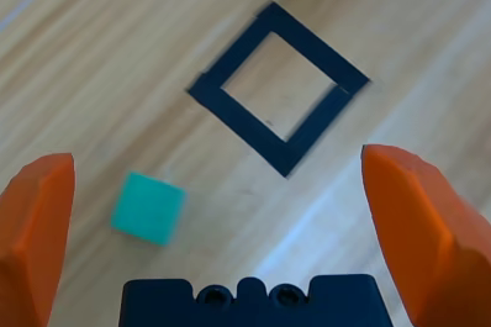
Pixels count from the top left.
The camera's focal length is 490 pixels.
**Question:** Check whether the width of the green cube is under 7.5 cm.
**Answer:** Yep.

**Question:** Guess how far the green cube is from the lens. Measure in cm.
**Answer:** 32.5 cm.

